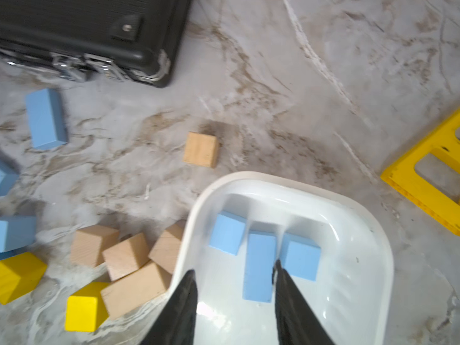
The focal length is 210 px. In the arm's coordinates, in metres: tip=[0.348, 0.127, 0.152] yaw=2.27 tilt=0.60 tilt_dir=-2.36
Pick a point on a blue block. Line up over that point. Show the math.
Blue block: at (260, 259)
Going straight down, the gripper lands at: (244, 235)
Offset right in the image ≈ 0.016 m
Offset up in the image ≈ -0.024 m
Image right, in the arm's axes = (cos(yaw), sin(yaw)) = (cos(2.27), sin(2.27)) = (-0.644, 0.765)
Image up, in the arm's axes = (-sin(yaw), cos(yaw)) = (-0.765, -0.644)
Move = offset right · image right + offset up · image up = 0.016 · (-0.644, 0.765) + (-0.024) · (-0.765, -0.644) = (0.008, 0.028) m
New position = tip + move = (0.348, 0.127) + (0.008, 0.028) = (0.356, 0.155) m
Length of the move = √(0.008² + 0.028²) = 0.029 m
Already lined up (within 0.02 m)? 0.029 ≥ 0.02, so no
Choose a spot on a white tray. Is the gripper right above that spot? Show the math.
White tray: at (348, 297)
Going straight down, the gripper lands at: (244, 235)
Offset right in the image ≈ 0.095 m
Offset up in the image ≈ -0.051 m
Image right, in the arm's axes = (cos(yaw), sin(yaw)) = (cos(2.27), sin(2.27)) = (-0.644, 0.765)
Image up, in the arm's axes = (-sin(yaw), cos(yaw)) = (-0.765, -0.644)
Move = offset right · image right + offset up · image up = 0.095 · (-0.644, 0.765) + (-0.051) · (-0.765, -0.644) = (-0.022, 0.106) m
New position = tip + move = (0.348, 0.127) + (-0.022, 0.106) = (0.326, 0.233) m
Length of the move = √((-0.022)² + 0.106²) = 0.108 m
Lined up (within 0.02 m)? 0.108 ≥ 0.02, so no
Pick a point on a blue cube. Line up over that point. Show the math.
Blue cube: at (44, 106)
Going straight down, the gripper lands at: (244, 235)
Offset right in the image ≈ -0.228 m
Offset up in the image ≈ 0.126 m
Image right, in the arm's axes = (cos(yaw), sin(yaw)) = (cos(2.27), sin(2.27)) = (-0.644, 0.765)
Image up, in the arm's axes = (-sin(yaw), cos(yaw)) = (-0.765, -0.644)
Move = offset right · image right + offset up · image up = -0.228 · (-0.644, 0.765) + 0.126 · (-0.765, -0.644) = (0.050, -0.256) m
New position = tip + move = (0.348, 0.127) + (0.050, -0.256) = (0.398, -0.129) m
Length of the move = √(0.050² + (-0.256)²) = 0.261 m
Already lined up (within 0.02 m)? 0.261 ≥ 0.02, so no
